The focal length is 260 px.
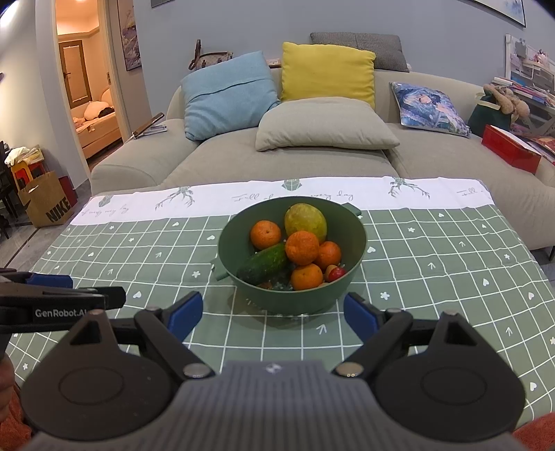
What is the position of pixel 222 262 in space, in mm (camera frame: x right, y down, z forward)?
(-61, 34, 305)

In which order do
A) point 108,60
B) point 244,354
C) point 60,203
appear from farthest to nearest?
point 108,60 → point 60,203 → point 244,354

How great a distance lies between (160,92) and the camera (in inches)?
53.40

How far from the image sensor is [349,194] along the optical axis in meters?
0.566

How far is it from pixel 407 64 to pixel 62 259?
1.727 meters

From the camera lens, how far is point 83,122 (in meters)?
3.257

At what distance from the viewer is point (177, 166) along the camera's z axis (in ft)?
2.927

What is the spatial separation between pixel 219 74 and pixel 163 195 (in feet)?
2.504

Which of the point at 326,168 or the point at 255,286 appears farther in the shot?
the point at 326,168

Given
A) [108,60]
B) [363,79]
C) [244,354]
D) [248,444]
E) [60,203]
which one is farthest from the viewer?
[108,60]

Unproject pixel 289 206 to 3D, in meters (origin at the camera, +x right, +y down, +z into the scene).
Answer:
(0.025, -0.044, 0.416)

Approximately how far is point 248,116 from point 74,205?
174.1cm

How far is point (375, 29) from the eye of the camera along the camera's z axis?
1.023 m

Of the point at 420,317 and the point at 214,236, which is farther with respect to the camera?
the point at 214,236

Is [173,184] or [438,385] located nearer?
[438,385]

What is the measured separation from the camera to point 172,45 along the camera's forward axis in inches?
46.00

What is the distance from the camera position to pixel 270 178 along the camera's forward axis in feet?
2.194

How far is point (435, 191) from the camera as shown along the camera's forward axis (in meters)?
0.547

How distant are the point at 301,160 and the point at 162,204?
399 mm

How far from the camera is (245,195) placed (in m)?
0.599

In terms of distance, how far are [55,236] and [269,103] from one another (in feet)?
5.463

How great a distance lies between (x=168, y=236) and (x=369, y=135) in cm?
62.3

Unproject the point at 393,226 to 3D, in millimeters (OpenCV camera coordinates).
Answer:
(228, -15, 458)
